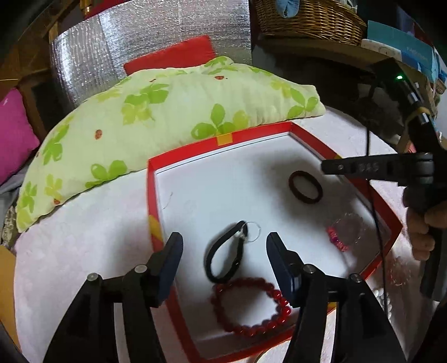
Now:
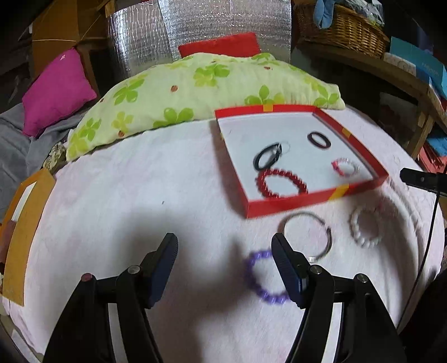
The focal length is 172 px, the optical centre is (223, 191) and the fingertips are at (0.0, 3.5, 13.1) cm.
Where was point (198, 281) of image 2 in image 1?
out of view
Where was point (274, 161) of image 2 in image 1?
[236, 264]
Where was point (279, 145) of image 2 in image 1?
[243, 227]
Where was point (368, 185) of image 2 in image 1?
[379, 255]
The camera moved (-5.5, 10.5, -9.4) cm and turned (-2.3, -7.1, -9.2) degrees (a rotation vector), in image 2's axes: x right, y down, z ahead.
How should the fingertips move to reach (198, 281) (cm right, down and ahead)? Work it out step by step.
In image 1: out of view, so can't triangulate
Depth ≈ 15.6 cm
Right of the camera ≈ -2.5 cm
Down from the camera ≈ 9.1 cm
Offset = (right, down, depth) − fingertips = (-2.5, 9.1, 15.6) − (0.0, 3.5, 13.1) = (-2.5, 5.6, 2.5) cm
Would the fingertips close on that exact spot? no
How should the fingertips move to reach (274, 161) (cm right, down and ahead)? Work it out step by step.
In image 1: (236, 264)
Lens distortion: small
Corrected for the turn = (236, 264) rotated by (2.3, 7.1, 9.2) degrees = (246, 260)
Parallax in y = 260 − 161 = 99 px
Pixels from centre = 260 − 191 = 69 px
Depth = (focal length × move down − pixels from centre × move ahead) / parallax = (172 × 10.5 − 69 × (-9.4)) / 99 = (1806 − (-648.6)) / 99 = 2454.6 / 99 = 24.8 cm
Right of the camera ≈ 7.7 cm
Down from the camera ≈ -4.6 cm
Offset = (right, down, depth) − fingertips = (7.7, -4.6, 24.8) − (0.0, 3.5, 13.1) = (7.7, -8.1, 11.7) cm
Would the fingertips close on that exact spot? no
